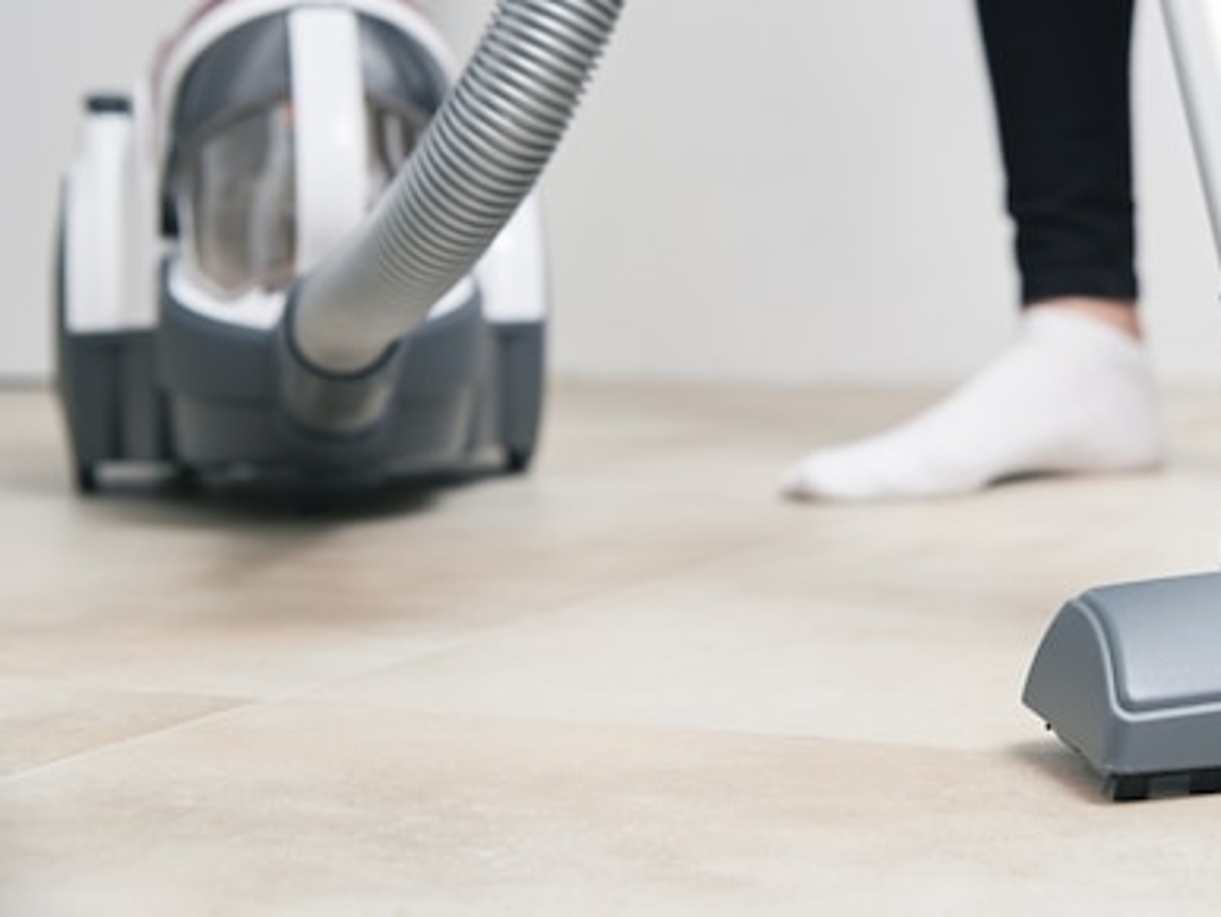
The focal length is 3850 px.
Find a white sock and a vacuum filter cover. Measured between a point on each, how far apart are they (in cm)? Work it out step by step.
White sock: pixel (1010, 418), depth ~ 194.2 cm
Vacuum filter cover: pixel (289, 118), depth ~ 184.0 cm
Gap in the image plane ~ 37.5 cm
Depth gap = 194.2 - 184.0 = 10.2 cm
Distance = sqrt(gap in the image plane**2 + depth gap**2) = sqrt(37.5**2 + 10.2**2) = 38.9 cm
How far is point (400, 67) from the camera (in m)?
1.862
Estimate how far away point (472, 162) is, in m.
1.566
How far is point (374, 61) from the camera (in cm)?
184.9
